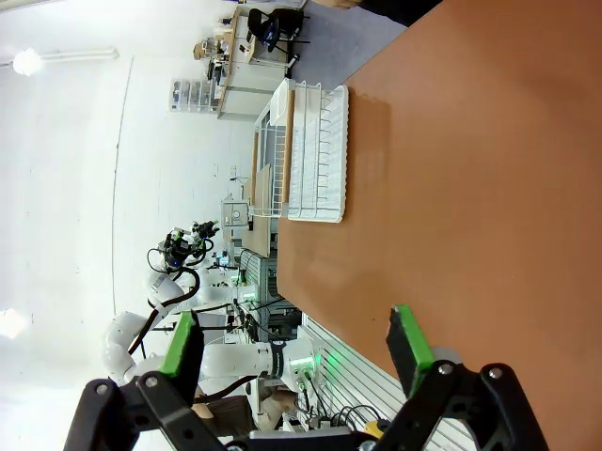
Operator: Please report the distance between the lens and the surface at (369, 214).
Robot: Approximately 0.69 meters.
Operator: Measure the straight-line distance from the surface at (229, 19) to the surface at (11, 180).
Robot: Approximately 2.84 meters.
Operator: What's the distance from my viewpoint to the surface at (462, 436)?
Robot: Approximately 0.46 meters.
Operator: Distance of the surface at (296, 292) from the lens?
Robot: Approximately 1.19 meters.
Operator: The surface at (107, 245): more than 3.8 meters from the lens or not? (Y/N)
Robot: N.
